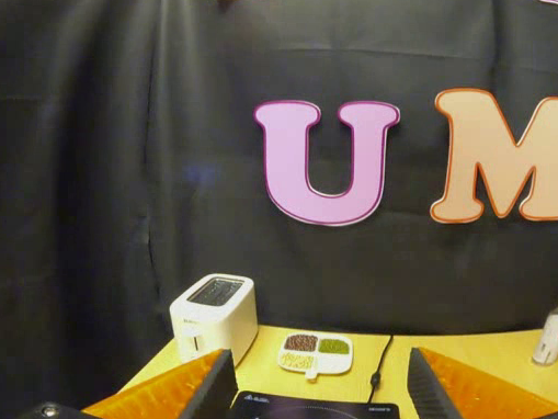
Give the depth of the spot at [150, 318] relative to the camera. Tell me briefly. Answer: Close to 0.849 m.
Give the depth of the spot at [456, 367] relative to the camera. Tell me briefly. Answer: Close to 0.115 m.
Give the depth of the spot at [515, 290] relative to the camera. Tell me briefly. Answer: Close to 0.634 m.
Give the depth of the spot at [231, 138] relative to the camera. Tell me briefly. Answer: Close to 0.732 m.
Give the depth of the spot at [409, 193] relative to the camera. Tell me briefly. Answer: Close to 0.645 m.
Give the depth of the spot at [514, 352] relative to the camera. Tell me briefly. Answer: Close to 0.575 m.
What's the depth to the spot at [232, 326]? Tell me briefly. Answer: The depth is 0.610 m.
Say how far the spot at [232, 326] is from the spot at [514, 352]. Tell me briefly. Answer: About 0.600 m, straight-line.
